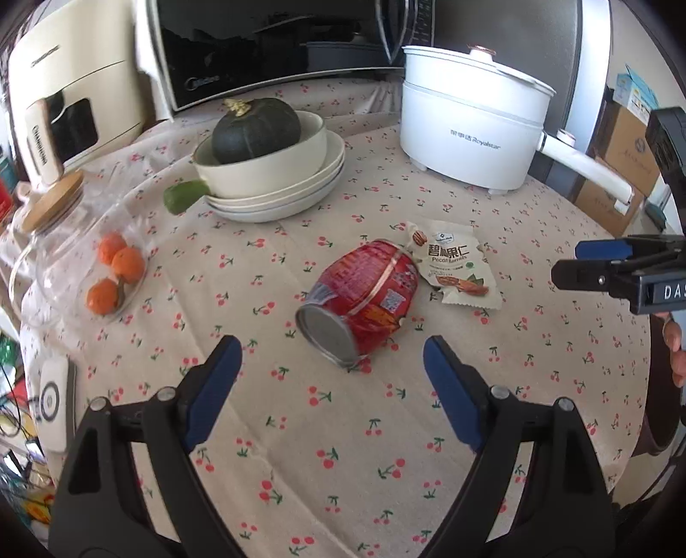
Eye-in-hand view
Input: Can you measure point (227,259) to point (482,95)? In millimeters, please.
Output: Around 329 mm, point to point.
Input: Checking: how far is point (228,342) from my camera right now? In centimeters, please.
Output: Maybe 10.0 cm.
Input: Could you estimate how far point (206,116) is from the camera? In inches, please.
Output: Maybe 11.2 in.
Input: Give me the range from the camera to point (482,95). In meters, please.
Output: 0.214 m or so.
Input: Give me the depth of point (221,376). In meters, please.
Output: I'd estimate 0.086 m.
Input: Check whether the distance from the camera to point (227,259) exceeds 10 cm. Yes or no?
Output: yes
